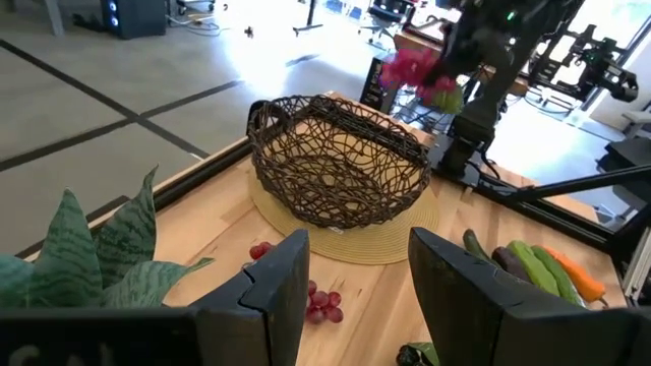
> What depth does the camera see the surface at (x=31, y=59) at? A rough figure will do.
Roughly 227 centimeters from the viewpoint.
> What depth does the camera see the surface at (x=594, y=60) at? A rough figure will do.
Roughly 180 centimeters from the viewpoint.
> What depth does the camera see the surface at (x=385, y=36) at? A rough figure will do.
Roughly 469 centimeters from the viewpoint.
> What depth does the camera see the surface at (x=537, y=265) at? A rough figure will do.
Roughly 53 centimeters from the viewpoint.
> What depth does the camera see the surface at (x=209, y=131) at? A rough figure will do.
Roughly 214 centimeters from the viewpoint.
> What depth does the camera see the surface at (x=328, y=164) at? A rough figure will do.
Roughly 67 centimeters from the viewpoint.
